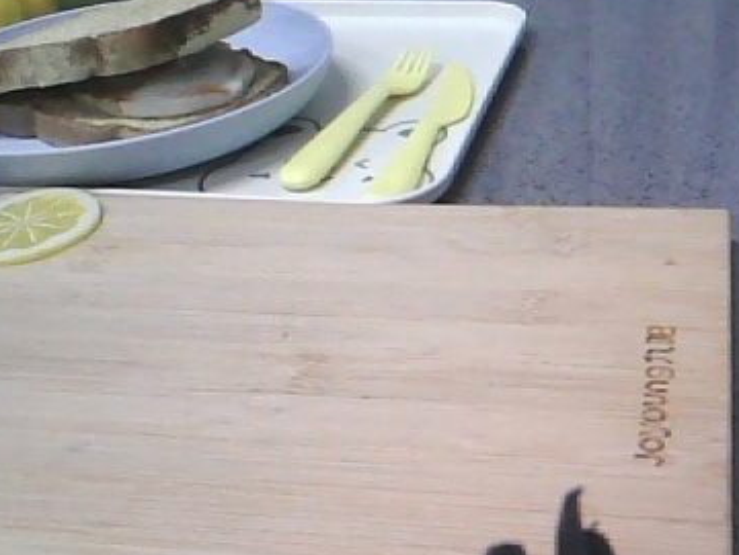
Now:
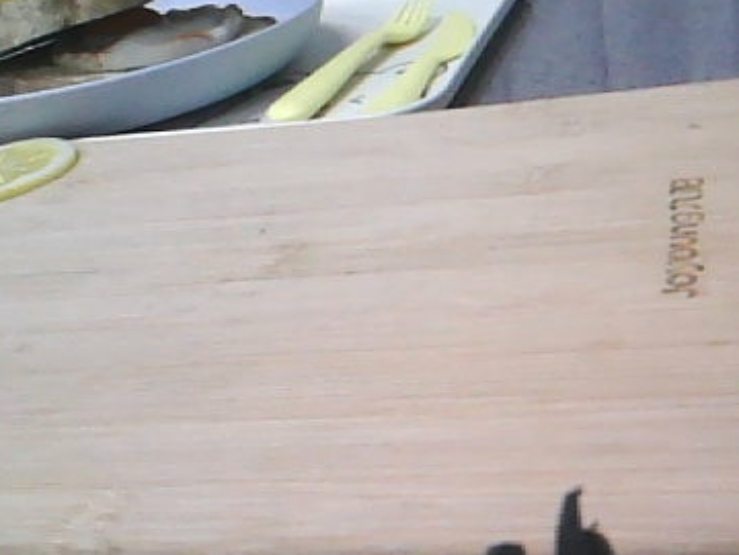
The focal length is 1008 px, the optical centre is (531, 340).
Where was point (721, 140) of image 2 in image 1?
[693, 284]
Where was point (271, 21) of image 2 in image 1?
[282, 70]
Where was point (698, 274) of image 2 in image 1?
[666, 440]
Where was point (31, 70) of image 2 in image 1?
[51, 103]
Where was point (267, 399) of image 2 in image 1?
[299, 533]
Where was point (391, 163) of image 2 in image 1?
[399, 266]
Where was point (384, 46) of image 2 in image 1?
[388, 98]
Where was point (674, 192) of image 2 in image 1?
[650, 340]
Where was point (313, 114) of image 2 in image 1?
[322, 177]
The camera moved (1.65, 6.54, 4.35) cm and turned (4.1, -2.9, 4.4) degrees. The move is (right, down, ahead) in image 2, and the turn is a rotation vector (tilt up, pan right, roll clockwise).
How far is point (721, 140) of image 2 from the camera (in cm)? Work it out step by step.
Same point in image 1: (693, 284)
Lens distortion: small
Corrected for the turn = (693, 284) rotated by (-4.1, 2.9, -4.4) degrees = (743, 342)
Shift in y = 342 - 140 = 202 px
Pixels from centre = 342 - 340 = 2 px
Depth = (focal length · move down - pixels from centre · move ahead) / shift = (1008 · 6.54 - 2 · 4.35) / 202 = (6592.32 - 8.7) / 202 = 6583.62 / 202 = 32.6 cm
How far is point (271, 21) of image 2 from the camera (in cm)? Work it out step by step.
Same point in image 1: (282, 70)
Lens distortion: small
Corrected for the turn = (282, 70) rotated by (-4.1, 2.9, -4.4) degrees = (322, 166)
Shift in y = 166 - 21 = 145 px
Pixels from centre = 166 - 340 = -174 px
Depth = (focal length · move down - pixels from centre · move ahead) / shift = (1008 · 6.54 - (-174) · 4.35) / 145 = (6592.32 - (-756.9)) / 145 = 7349.22 / 145 = 50.7 cm
